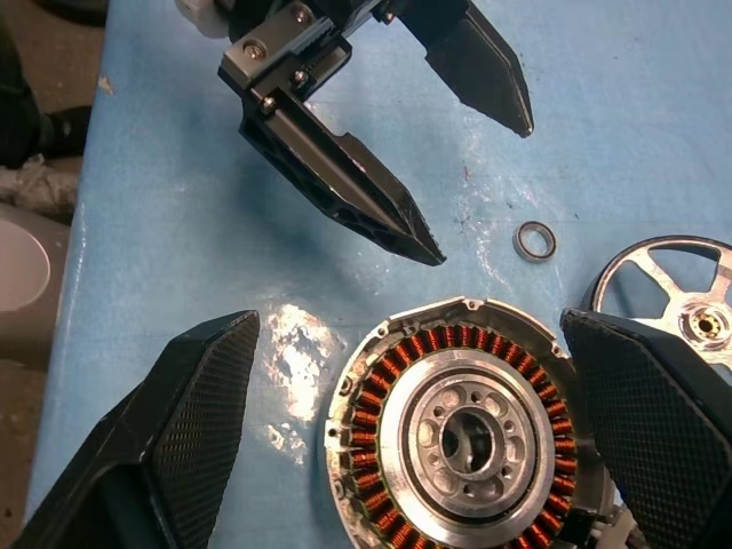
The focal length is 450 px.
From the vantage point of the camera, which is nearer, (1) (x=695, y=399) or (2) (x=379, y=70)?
(1) (x=695, y=399)

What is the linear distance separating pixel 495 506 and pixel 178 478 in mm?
111

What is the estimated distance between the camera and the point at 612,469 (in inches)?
3.27

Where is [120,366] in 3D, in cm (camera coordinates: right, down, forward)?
(-8.6, 3.3, 16.0)

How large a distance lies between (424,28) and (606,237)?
0.132 metres

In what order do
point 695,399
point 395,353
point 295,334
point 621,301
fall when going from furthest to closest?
point 621,301
point 295,334
point 395,353
point 695,399

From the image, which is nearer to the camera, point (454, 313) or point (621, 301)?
point (454, 313)

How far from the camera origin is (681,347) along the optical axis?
0.242 feet

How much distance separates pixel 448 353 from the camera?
15.6 cm

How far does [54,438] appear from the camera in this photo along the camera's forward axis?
15.0cm

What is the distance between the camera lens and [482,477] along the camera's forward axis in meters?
0.144

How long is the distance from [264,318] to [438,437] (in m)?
0.078

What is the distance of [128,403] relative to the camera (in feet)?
0.211

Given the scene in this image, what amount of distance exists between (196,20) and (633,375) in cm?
15.3

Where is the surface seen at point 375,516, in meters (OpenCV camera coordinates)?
(0.004, 0.072, 0.134)

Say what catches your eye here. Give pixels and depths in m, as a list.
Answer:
- open motor housing (462,430): 0.150 m

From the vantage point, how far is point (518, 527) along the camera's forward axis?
139 mm

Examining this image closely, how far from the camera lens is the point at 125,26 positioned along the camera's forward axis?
0.220 m
